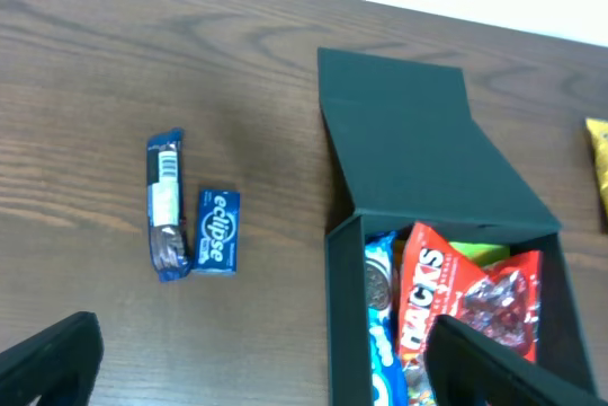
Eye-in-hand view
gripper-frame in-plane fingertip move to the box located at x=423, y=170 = 6.3 inches to the right, 2.2 inches down
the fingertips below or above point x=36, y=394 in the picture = above
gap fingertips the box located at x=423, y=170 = 12.4 inches
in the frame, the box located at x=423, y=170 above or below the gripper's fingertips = above
